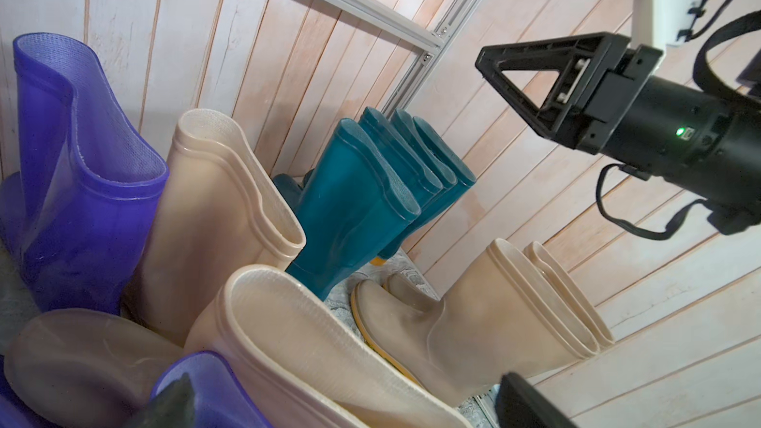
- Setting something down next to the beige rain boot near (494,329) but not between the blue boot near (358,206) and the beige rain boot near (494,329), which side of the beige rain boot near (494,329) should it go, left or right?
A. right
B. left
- A. right
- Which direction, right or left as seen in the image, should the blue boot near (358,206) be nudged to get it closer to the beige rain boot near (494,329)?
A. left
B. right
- B. right
